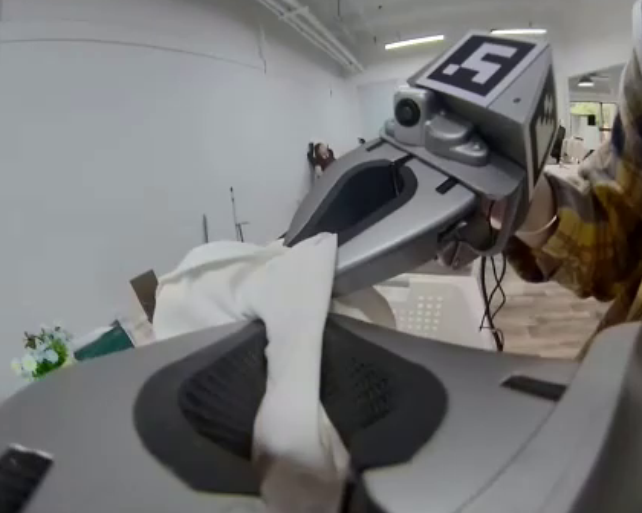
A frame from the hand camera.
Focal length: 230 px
I'd like to know the distance between the point at (231, 115) and the point at (329, 5). [feet] -> The point at (231, 115) and the point at (329, 5) are 9.2 ft apart.
Where along the depth axis is the point at (300, 287), counting from the camera? [feet] -> In this image, the depth of the point at (300, 287) is roughly 0.4 ft.
I'd like to know which is nearer the camera: the point at (254, 0) or the point at (141, 254). -> For the point at (254, 0) versus the point at (141, 254), closer to the camera is the point at (141, 254).
Camera distance of the point at (329, 5)? [feet] -> Measured from the camera, the point at (329, 5) is 7.5 ft away.
what depth is the point at (109, 235) at
[feet] -> The point at (109, 235) lies at roughly 3.3 ft from the camera.
What depth would a depth sensor at the camera report for the point at (231, 115)? [feet] -> The depth at the point at (231, 115) is 5.7 ft.
Say the depth of the point at (193, 212). [feet] -> The point at (193, 212) is at a depth of 5.2 ft.
